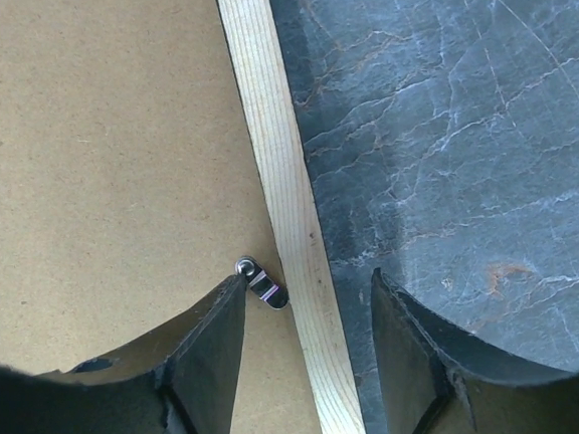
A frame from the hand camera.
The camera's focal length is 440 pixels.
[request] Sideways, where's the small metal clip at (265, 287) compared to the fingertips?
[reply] My estimate is 1.5 cm to the left.
